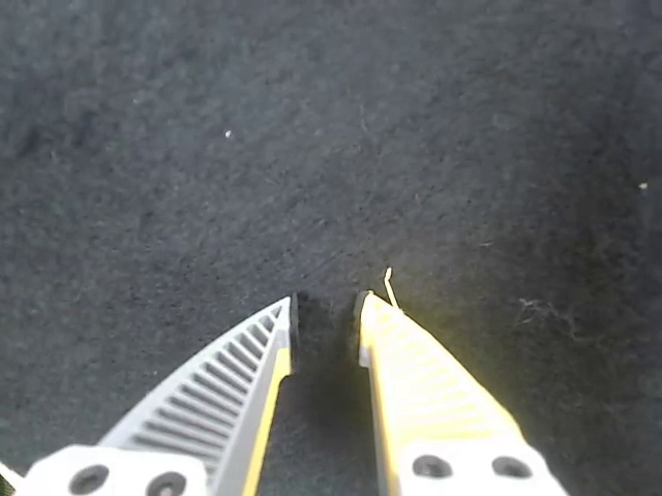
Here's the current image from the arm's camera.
Question: What's the distance between the spot at (655, 320) and the spot at (596, 436), in mm?
Answer: 41

Question: From where the camera stands, is the spot at (418, 128) or the spot at (32, 389) closer?
Answer: spot at (418, 128)

Question: Compute the depth of the spot at (655, 320) in camera coordinates. [mm]
Answer: 138

Question: Estimate the real-world distance between the spot at (160, 335) and the spot at (548, 262). [mm]
Answer: 124

Question: Please report the distance between the lens and the spot at (269, 481). [mm]
Answer: 163

Question: Distance of the spot at (160, 335) from camera < 280 millimetres? Write 1 for yes and 0 for no.
Answer: 1

Question: depth of the spot at (548, 262)
[mm]
Answer: 138

